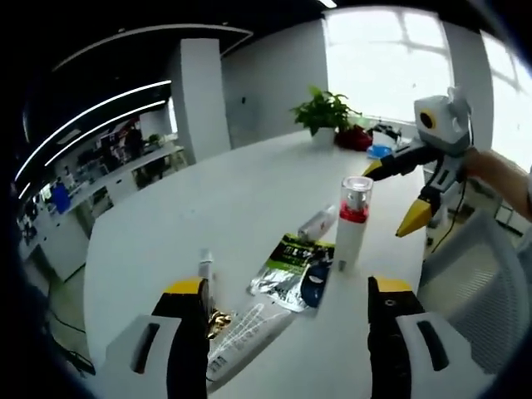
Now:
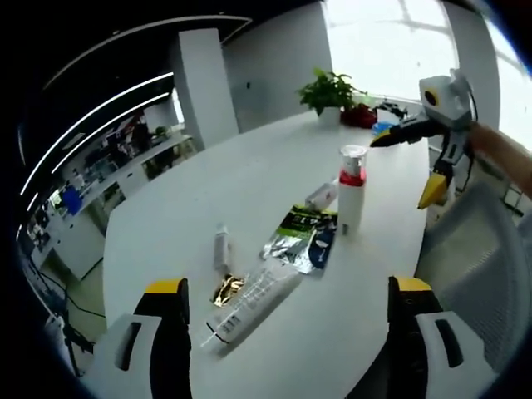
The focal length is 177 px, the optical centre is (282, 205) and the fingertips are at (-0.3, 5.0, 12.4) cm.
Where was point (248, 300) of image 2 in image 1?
[235, 340]
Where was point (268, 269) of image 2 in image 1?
[256, 308]
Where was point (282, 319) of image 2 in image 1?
[272, 360]
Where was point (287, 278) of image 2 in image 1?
[277, 317]
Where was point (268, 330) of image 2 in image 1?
[256, 370]
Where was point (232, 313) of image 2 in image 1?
[218, 353]
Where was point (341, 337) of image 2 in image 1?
[335, 378]
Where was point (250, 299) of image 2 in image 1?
[237, 340]
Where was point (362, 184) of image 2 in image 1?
[364, 220]
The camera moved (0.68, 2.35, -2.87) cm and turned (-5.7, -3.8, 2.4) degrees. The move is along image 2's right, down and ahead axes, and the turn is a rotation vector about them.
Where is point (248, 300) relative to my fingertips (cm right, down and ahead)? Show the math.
Same point in image 1: (235, 340)
Lens distortion: too large to triangulate
Depth by eye ≈ 21.8 cm
Right of the camera ≈ -4.8 cm
Down from the camera ≈ 13.2 cm
Offset = (right, down, depth) - fingertips = (-4.8, 13.2, 21.8) - (-0.3, 5.0, 12.4) = (-4.5, 8.2, 9.4) cm
Between the fingers? no
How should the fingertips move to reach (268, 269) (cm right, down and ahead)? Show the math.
Same point in image 1: (256, 308)
Lens distortion: too large to triangulate
Depth by eye ≈ 26.2 cm
Right of the camera ≈ -2.3 cm
Down from the camera ≈ 10.0 cm
Offset = (right, down, depth) - fingertips = (-2.3, 10.0, 26.2) - (-0.3, 5.0, 12.4) = (-2.0, 5.0, 13.8) cm
Between the fingers? no
